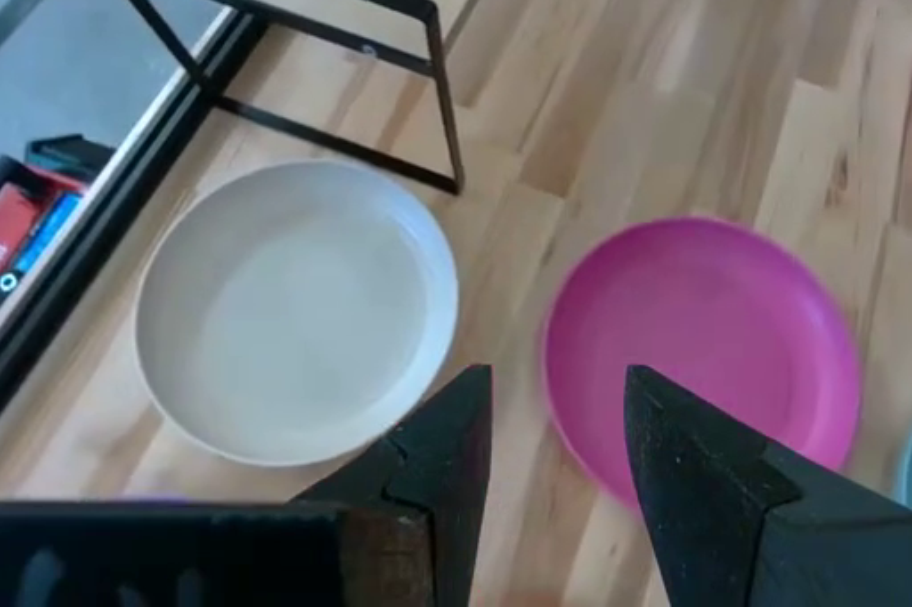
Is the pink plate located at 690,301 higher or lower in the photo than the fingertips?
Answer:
Higher.
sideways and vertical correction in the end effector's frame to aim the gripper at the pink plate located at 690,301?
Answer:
4.3 inches right and 3.3 inches down.
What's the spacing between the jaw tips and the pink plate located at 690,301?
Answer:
11.9 inches.
